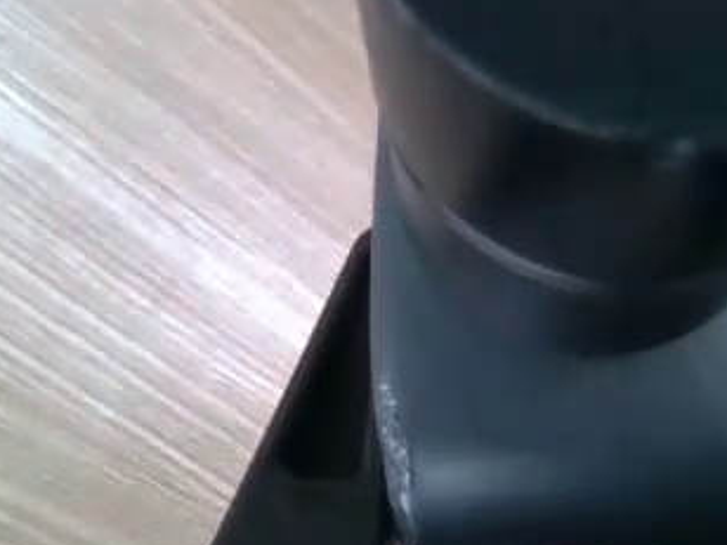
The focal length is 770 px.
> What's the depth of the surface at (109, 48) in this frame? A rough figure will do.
The depth is 30 cm.
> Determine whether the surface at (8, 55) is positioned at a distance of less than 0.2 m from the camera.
no
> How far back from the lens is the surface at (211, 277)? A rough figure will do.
Somewhere near 29 cm.
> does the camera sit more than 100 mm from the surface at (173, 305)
yes
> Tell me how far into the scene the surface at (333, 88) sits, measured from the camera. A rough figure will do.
Somewhere near 32 cm.
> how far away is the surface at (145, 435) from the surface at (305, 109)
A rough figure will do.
approx 14 cm
